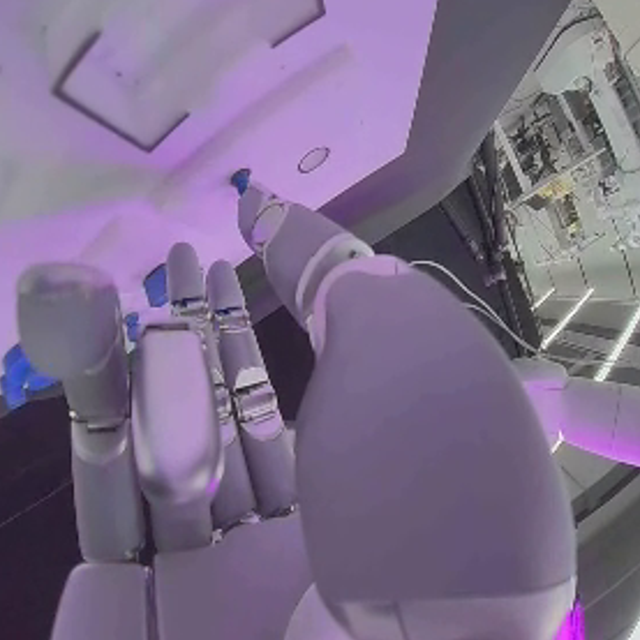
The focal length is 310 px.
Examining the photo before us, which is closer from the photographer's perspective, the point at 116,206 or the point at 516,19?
the point at 116,206

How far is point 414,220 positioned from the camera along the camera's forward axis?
28.28 inches

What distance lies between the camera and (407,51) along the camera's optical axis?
14.3 cm

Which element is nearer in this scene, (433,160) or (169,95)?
(169,95)

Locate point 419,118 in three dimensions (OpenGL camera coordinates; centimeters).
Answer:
(8.2, 13.3, -23.1)

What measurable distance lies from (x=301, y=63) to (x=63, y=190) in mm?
105

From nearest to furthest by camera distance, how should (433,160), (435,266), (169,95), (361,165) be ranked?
(169,95), (361,165), (433,160), (435,266)

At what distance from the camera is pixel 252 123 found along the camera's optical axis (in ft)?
0.43

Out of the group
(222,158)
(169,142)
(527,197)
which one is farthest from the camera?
(527,197)

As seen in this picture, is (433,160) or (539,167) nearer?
(433,160)

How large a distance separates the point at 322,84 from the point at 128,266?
14.1 cm

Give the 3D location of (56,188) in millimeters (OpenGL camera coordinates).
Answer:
(-100, 41, -90)

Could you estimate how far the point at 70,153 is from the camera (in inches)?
3.28

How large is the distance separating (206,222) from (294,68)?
0.329 feet

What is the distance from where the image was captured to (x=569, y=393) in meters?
0.38

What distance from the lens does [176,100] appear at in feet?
0.26

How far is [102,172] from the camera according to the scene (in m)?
0.10

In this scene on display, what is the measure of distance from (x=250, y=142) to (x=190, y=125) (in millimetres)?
38

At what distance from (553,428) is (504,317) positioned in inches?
13.34

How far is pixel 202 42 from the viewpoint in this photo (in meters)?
0.07

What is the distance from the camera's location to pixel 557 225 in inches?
106.05

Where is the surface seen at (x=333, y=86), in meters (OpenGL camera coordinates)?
(0.007, 0.093, -0.140)

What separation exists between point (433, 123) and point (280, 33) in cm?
22.2
